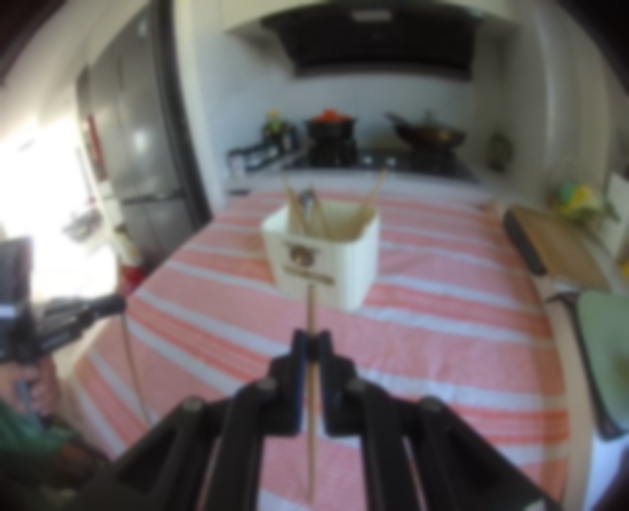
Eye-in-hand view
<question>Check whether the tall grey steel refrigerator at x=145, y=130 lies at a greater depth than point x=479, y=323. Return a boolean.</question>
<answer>True</answer>
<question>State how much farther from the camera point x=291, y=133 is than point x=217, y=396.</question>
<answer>About 879 mm.</answer>
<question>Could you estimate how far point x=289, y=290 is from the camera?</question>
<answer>About 403 mm.</answer>
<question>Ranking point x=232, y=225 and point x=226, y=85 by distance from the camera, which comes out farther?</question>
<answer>Point x=226, y=85.</answer>
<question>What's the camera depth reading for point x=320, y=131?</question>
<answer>About 877 mm.</answer>
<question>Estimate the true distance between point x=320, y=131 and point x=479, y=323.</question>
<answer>About 900 mm.</answer>
